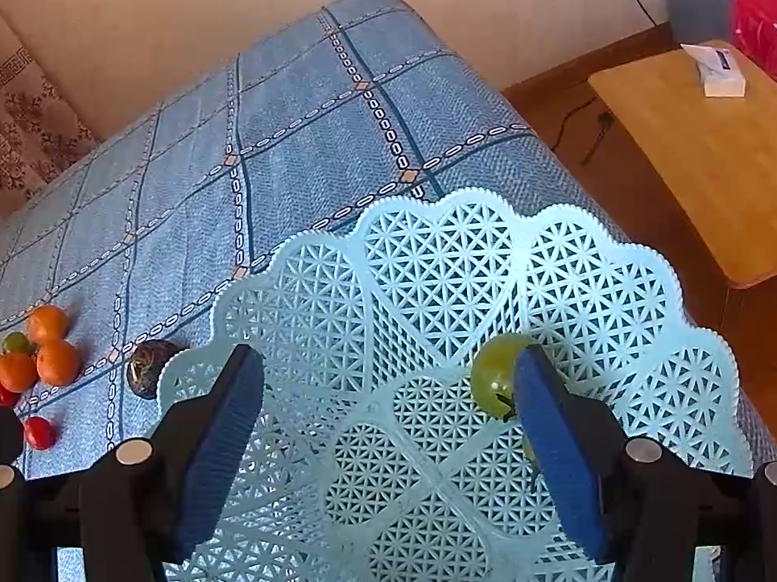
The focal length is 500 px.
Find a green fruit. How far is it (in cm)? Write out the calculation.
Pixel: (494, 361)
Opposite edges: (485, 412), (509, 334)
Size in the image = sqrt((509 - 485)^2 + (412 - 334)^2) = 82 px
Real size ≈ 3.2 cm
Distance from the camera = focal length * real size / size in the image = 500 * 3.2 / 82 = 19.5 cm
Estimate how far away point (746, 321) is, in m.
0.76
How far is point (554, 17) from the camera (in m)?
1.27
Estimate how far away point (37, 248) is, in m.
0.49
